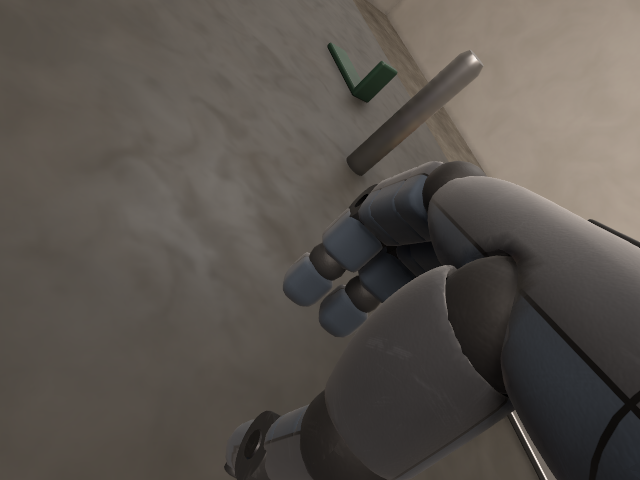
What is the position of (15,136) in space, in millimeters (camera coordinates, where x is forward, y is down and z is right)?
(189, -44, -131)

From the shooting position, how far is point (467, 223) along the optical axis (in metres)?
0.09

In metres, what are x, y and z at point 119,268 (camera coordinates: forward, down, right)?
(0.188, 0.012, -0.086)

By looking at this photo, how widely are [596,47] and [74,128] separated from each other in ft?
14.76

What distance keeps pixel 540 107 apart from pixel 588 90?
0.38m

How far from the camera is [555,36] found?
389.2 cm

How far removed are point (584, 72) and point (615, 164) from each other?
846 millimetres

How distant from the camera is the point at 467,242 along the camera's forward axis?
84mm

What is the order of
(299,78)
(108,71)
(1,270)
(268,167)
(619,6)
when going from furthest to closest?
(619,6) → (299,78) → (268,167) → (108,71) → (1,270)

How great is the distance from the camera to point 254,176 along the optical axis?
29.0 centimetres

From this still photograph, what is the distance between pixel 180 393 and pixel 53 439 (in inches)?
1.83

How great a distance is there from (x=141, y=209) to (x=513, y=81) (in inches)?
180.42

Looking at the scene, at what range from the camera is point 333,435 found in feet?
0.27

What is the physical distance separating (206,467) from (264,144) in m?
0.22

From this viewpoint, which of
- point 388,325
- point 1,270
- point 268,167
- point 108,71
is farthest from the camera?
point 268,167

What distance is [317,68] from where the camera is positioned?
473 millimetres

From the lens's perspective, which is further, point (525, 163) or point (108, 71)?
point (525, 163)

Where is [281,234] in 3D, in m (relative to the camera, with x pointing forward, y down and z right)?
(0.275, -0.003, -0.024)

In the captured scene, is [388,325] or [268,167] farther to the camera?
[268,167]

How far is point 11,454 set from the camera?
131mm

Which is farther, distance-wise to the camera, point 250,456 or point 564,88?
point 564,88

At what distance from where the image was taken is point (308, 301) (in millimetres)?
162

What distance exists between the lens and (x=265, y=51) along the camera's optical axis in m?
0.41
